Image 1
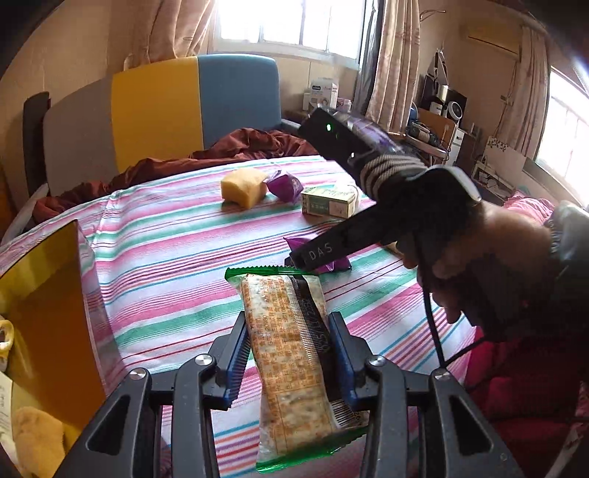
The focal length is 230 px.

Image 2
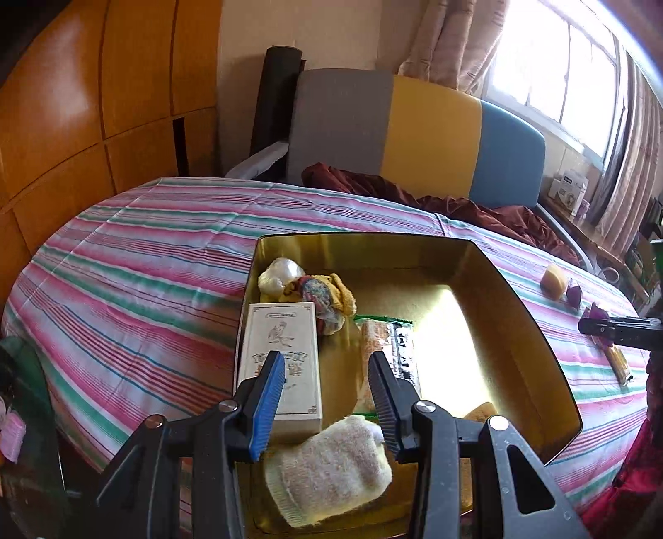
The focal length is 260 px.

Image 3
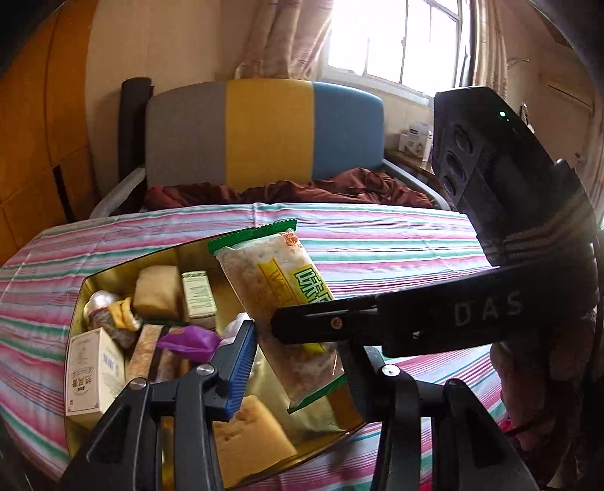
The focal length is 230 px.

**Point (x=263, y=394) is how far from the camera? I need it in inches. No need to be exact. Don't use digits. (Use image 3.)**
eight inches

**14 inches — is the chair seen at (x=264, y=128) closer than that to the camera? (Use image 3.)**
no

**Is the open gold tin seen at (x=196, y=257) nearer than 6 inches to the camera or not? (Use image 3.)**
no

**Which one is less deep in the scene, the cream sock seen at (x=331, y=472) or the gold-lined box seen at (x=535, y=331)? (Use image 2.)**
the cream sock

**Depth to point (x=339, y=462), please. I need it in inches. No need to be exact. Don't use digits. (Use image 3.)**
six inches

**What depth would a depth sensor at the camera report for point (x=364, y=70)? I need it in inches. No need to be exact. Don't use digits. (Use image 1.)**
forty-six inches

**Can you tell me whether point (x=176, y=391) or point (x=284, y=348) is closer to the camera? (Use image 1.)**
point (x=176, y=391)

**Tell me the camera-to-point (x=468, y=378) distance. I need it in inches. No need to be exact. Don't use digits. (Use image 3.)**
eight inches

